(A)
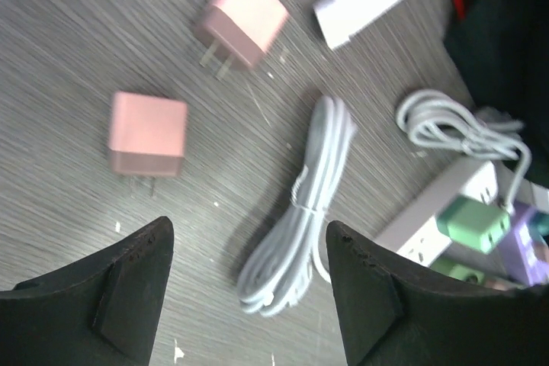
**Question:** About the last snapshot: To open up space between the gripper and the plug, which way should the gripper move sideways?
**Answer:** left

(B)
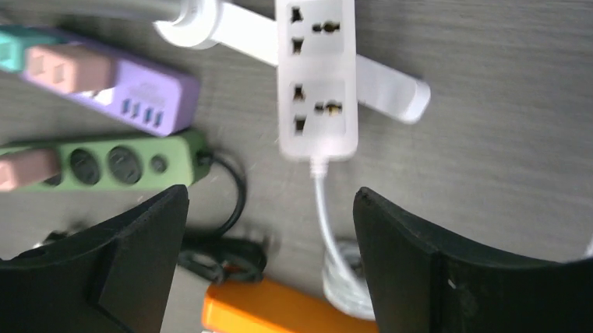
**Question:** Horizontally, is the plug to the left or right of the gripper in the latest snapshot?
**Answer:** left

